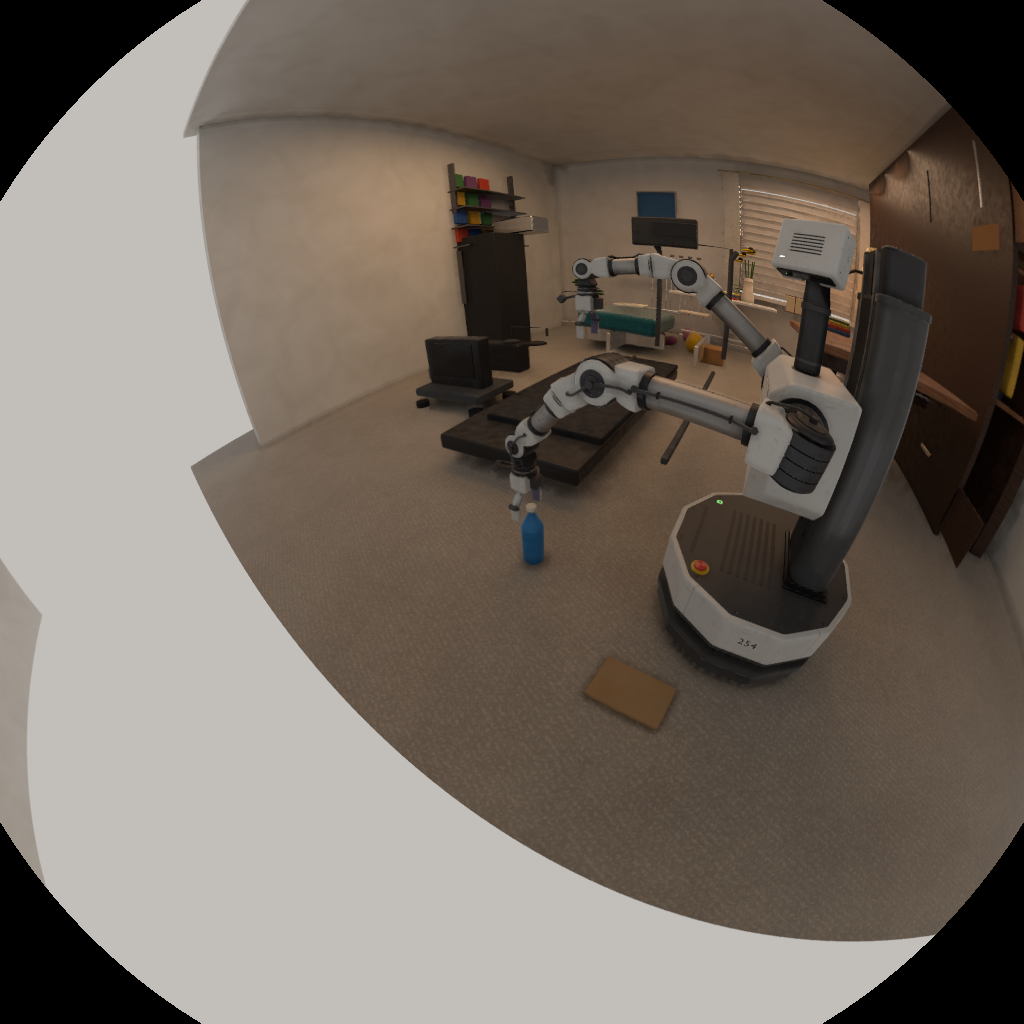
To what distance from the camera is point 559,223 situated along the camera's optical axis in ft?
13.70

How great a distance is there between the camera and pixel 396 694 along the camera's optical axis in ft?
2.74

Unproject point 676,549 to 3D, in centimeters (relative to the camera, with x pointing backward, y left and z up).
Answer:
(-83.4, -41.0, -9.4)

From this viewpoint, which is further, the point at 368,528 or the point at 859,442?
the point at 368,528

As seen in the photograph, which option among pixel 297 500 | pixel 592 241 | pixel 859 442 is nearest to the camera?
pixel 859 442

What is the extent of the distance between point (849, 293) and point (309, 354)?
19.107 ft

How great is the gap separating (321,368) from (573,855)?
321.2cm

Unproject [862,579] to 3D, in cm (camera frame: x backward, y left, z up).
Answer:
(-91.1, -136.1, -26.2)

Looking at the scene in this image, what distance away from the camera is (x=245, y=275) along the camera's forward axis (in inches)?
65.26

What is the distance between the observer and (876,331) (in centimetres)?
33.5

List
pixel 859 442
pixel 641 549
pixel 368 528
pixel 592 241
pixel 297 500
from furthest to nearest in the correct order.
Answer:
pixel 592 241 > pixel 297 500 > pixel 368 528 > pixel 641 549 > pixel 859 442

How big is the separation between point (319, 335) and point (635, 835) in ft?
10.90

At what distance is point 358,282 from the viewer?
2432 millimetres

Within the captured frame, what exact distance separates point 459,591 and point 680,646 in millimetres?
680

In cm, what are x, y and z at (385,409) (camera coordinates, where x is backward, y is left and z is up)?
(-255.8, 96.3, 78.0)

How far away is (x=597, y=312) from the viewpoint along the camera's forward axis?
3.28 meters

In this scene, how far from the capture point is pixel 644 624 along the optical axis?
0.95 metres

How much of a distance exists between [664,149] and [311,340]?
181.71 inches

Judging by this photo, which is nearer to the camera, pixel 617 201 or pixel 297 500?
pixel 297 500

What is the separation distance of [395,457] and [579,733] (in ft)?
5.34

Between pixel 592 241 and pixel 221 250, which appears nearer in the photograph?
pixel 221 250

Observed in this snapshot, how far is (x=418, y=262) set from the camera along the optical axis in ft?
9.21

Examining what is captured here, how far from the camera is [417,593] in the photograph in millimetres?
1117
